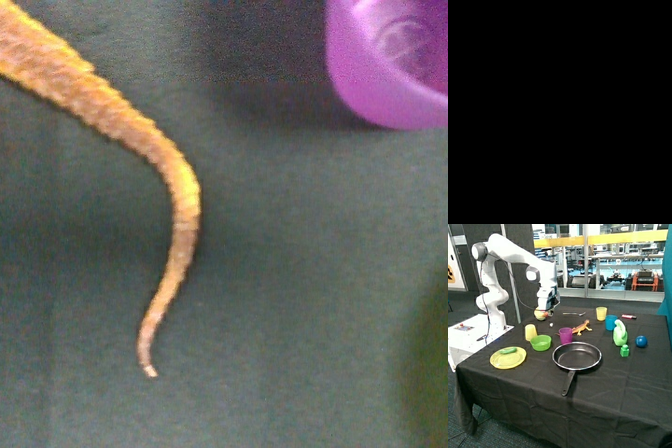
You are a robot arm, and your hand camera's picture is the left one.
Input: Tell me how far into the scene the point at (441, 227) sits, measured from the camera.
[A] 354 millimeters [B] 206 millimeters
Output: B
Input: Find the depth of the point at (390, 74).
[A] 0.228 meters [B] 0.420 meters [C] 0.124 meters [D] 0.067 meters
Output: C
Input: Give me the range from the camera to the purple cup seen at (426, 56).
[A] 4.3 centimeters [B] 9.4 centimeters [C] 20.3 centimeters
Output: C
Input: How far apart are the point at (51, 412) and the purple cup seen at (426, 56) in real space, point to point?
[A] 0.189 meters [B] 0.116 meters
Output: A
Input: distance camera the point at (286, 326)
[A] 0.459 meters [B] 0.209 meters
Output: B
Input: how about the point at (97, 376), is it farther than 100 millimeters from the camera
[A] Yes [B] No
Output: A
